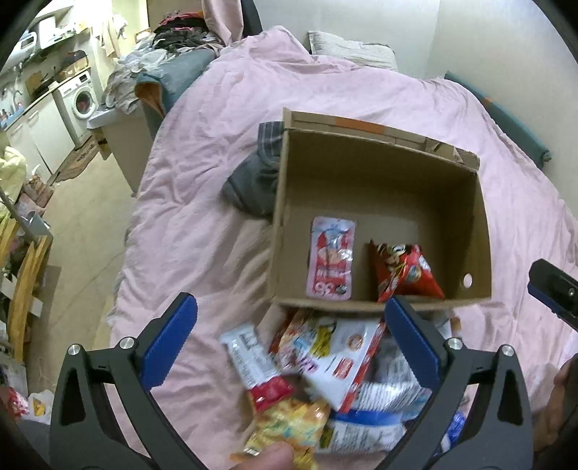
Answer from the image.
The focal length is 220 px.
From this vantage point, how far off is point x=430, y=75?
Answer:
114.9 cm.
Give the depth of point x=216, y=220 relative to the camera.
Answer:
32.5 cm.
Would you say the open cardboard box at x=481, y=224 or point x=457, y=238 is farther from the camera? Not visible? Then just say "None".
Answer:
Point x=457, y=238.
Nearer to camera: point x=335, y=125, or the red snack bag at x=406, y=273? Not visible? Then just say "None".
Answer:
The red snack bag at x=406, y=273.
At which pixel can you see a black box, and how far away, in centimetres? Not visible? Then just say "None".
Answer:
None
